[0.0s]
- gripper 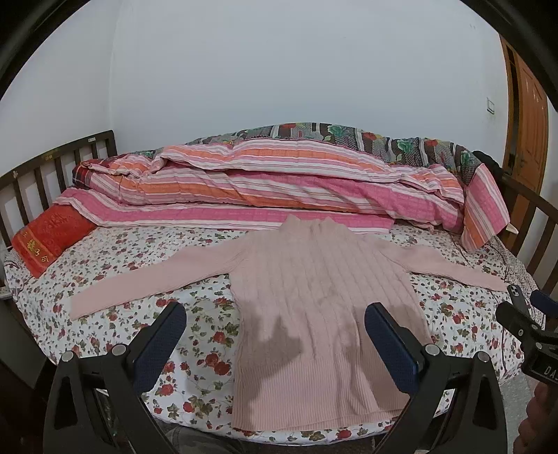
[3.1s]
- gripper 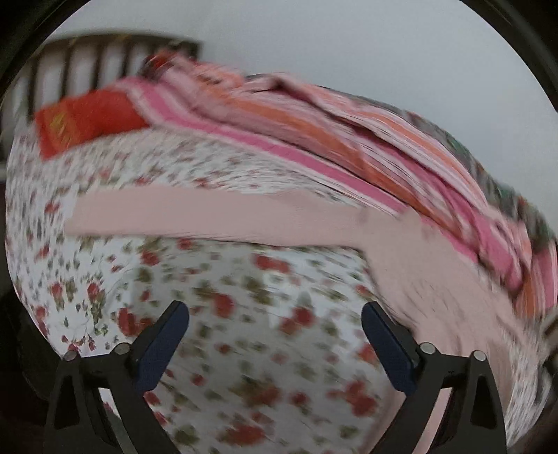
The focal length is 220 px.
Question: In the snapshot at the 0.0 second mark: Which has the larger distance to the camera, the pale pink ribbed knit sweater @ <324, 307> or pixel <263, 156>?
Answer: pixel <263, 156>

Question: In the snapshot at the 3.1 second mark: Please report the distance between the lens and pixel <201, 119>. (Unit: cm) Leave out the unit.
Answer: 49.8

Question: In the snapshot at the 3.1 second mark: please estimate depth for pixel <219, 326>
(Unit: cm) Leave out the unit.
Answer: 14.7

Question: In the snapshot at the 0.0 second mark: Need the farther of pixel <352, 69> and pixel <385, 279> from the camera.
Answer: pixel <352, 69>

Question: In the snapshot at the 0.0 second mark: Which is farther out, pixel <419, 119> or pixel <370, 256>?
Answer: pixel <419, 119>

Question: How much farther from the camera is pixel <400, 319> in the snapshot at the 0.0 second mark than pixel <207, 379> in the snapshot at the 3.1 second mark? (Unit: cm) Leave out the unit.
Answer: 19.0

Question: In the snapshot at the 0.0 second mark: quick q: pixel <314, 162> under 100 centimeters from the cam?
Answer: yes

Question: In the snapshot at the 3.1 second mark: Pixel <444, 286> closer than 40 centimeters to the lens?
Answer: yes

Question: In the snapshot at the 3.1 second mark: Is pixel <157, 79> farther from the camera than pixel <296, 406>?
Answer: yes

